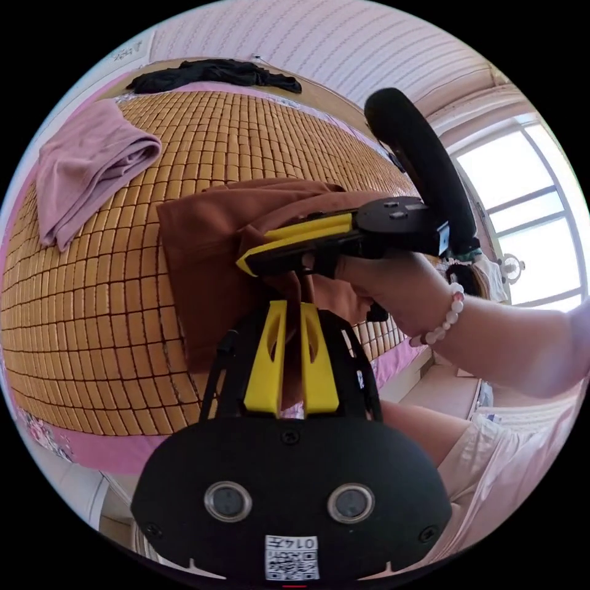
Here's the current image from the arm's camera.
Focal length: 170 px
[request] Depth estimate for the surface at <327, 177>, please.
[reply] 411 mm.
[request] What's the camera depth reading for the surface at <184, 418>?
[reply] 181 mm.
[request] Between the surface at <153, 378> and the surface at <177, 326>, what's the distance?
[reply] 85 mm.
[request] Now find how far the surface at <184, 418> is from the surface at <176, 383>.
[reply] 55 mm.
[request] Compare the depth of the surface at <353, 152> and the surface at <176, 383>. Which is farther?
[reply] The surface at <353, 152>.
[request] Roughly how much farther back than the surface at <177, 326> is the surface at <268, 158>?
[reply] 120 mm.
